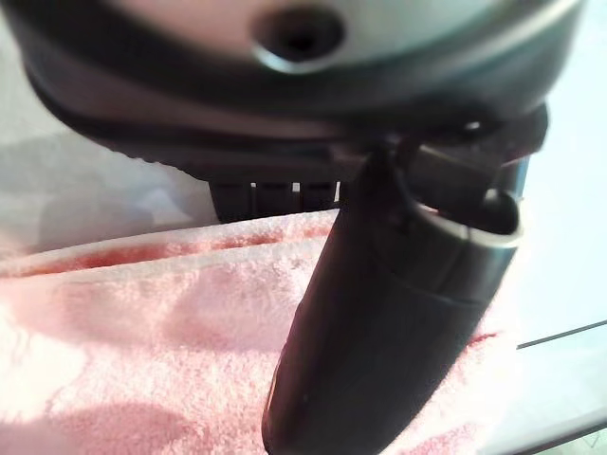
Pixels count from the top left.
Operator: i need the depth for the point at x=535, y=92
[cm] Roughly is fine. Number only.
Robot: 5
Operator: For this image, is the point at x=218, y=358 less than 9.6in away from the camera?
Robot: yes
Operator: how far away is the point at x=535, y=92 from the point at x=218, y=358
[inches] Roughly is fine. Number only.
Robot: 6
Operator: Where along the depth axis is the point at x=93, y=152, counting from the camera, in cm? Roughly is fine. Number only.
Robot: 13
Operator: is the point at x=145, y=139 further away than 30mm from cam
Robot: yes
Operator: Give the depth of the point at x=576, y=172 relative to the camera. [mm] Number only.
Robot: 183
